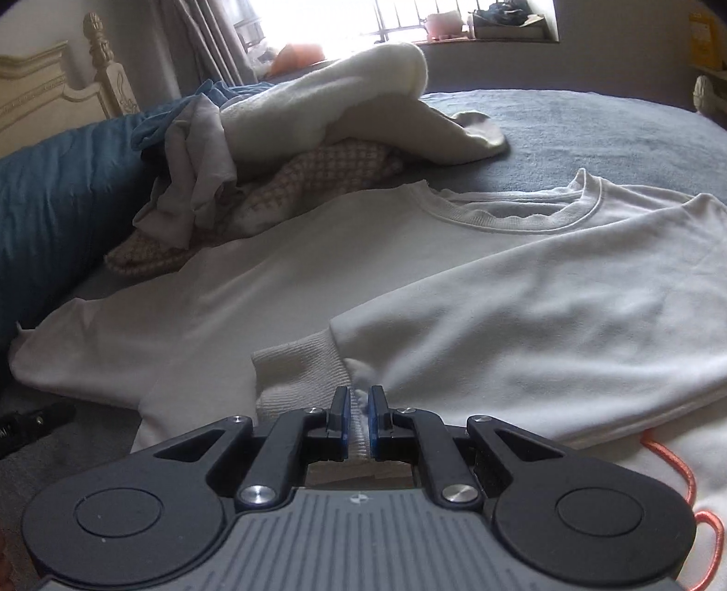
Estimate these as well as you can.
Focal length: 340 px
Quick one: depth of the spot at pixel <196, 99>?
around 360 mm

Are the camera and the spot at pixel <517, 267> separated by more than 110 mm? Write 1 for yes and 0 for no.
1

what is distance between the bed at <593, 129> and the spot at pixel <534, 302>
around 444 mm

